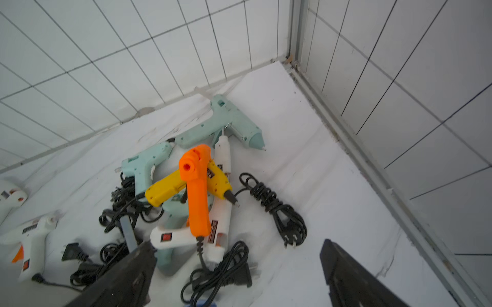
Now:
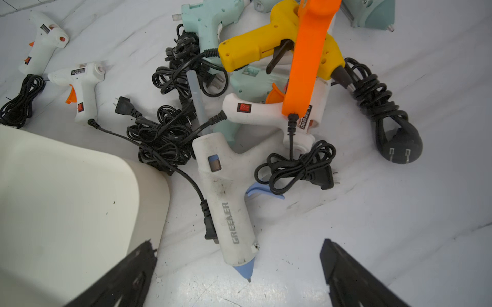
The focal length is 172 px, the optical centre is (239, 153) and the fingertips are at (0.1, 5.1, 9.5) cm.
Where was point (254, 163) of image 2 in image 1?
[180, 284]
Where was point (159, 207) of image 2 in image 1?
out of view
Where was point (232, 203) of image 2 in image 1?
out of view
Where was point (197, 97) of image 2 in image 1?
[128, 237]
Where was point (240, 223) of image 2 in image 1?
out of view
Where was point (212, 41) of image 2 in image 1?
[144, 183]
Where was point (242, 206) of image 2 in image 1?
out of view
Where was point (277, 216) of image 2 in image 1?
out of view
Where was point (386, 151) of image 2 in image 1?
[284, 237]
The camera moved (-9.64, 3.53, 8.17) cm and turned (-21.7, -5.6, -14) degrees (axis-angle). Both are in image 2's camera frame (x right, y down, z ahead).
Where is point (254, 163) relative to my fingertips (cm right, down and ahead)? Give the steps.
Match in image 1: (180, 284)
Lens distortion: small
Corrected for the turn = (180, 284) rotated by (21.7, 5.6, 14) degrees = (189, 187)
Disparity in x = 189 - 254 = -65 px
Pixels from centre = 189 - 239 = -50 px
Depth = (focal length · move right - pixels from centre · move ahead) / disparity = (172 · (-9.64) - (-50) · 8.17) / (-65) = (-1658.08 - (-408.5)) / (-65) = -1249.58 / (-65) = 19.2 cm
Right of the camera = (x - centre x) · depth / focal length = (254 - 239) · 19.2 / 172 = 1.7 cm
Down from the camera = (y - centre y) · depth / focal length = (163 - 153) · 19.2 / 172 = 1.1 cm
Offset = (right, down, depth) - fingertips = (1.7, 1.1, 19.2) - (0.1, 5.1, 9.5) = (1.6, -4.0, 9.7) cm
Would closing now pinch that exact spot? no
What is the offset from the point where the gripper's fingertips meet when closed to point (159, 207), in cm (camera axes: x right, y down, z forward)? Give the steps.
Match in image 1: out of view, so can't triangulate
Estimated depth ≈ 22.5 cm
Right of the camera ≈ -10.5 cm
Down from the camera ≈ 6.6 cm
Offset = (right, down, depth) - fingertips = (-10.5, 6.6, 22.5) - (0.1, 5.1, 9.5) = (-10.6, 1.5, 13.0) cm
Would closing now pinch that exact spot? no
